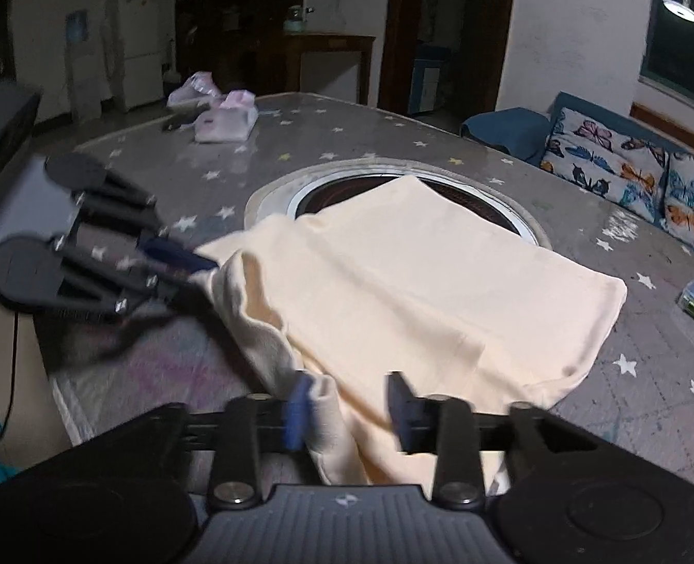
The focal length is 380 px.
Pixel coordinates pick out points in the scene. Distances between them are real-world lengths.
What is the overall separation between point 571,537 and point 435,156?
1.884ft

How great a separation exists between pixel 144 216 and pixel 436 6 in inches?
173.67

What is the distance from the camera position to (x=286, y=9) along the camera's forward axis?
2.671 metres

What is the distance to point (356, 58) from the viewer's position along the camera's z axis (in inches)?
96.59

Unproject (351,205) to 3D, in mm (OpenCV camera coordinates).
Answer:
(5, -78, 388)

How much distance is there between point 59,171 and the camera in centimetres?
19.6

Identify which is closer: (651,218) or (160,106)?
(651,218)

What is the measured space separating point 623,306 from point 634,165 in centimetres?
166.4

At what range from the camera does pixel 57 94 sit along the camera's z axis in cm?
297.0

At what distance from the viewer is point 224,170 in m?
0.462

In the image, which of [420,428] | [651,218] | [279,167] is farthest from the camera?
[651,218]

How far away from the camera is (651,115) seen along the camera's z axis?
4.847ft

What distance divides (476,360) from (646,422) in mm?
149

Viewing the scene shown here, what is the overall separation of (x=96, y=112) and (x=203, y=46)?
1414 millimetres

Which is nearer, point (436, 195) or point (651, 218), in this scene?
point (436, 195)

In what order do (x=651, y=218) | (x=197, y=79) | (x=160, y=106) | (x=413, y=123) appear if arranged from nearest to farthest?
(x=197, y=79) < (x=413, y=123) < (x=651, y=218) < (x=160, y=106)

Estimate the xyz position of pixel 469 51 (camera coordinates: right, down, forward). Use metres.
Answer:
(1.250, -2.354, 3.274)

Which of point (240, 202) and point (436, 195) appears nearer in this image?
point (240, 202)

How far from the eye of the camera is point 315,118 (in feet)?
2.226

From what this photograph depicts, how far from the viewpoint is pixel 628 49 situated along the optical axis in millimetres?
1323

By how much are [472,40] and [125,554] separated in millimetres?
4280

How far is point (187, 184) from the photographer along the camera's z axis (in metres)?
0.426

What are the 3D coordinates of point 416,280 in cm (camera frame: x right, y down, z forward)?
(5.5, -0.1, 30.5)
